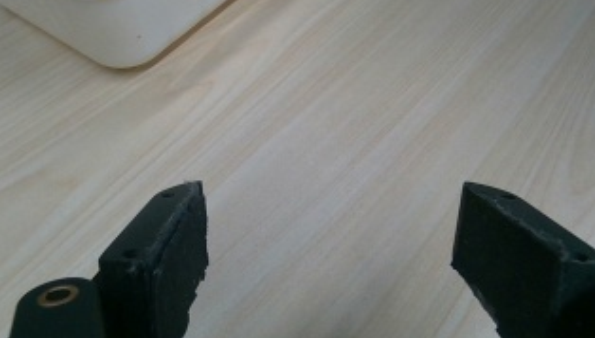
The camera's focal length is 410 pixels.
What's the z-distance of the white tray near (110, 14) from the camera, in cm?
The camera is 18.3cm from the white tray near (110, 14).

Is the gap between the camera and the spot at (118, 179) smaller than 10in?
yes

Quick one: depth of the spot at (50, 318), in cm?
About 6.1cm.

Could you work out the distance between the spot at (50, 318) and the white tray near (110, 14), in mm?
Roughly 158mm in a straight line.

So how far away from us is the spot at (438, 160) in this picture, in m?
That's 0.185m.

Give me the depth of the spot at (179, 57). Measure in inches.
Maybe 8.9in.

